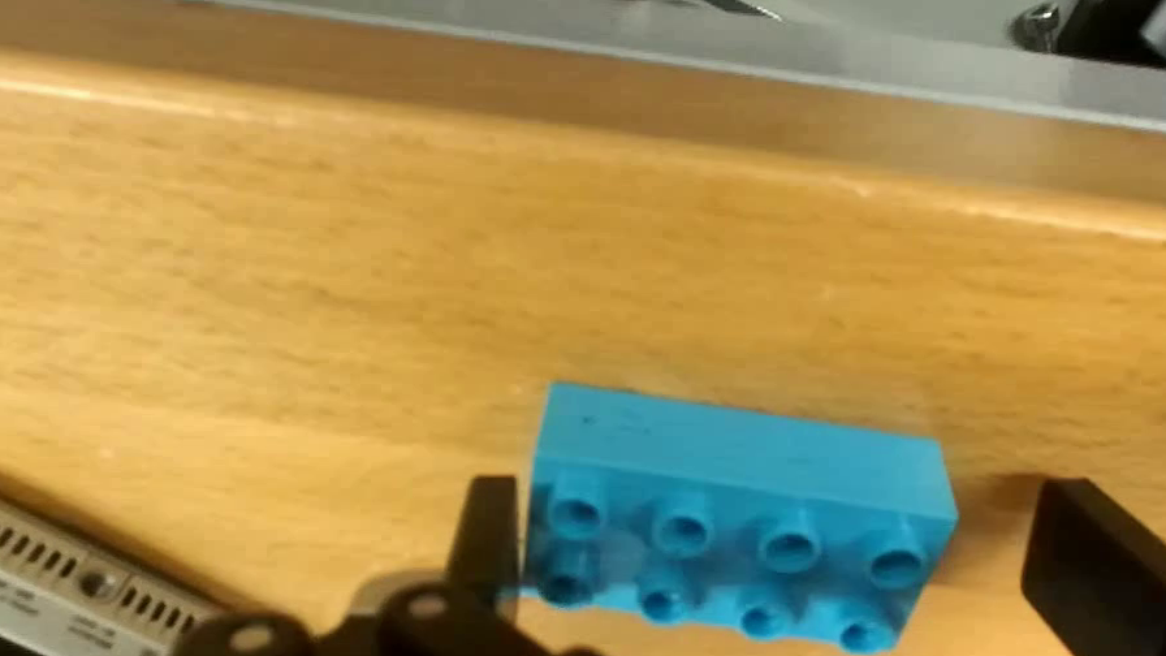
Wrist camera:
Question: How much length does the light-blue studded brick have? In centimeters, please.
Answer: 6.3cm

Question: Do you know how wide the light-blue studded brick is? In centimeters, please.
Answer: 3.5cm

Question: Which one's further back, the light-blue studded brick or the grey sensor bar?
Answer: the grey sensor bar

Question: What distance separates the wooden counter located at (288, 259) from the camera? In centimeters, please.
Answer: 14.6cm

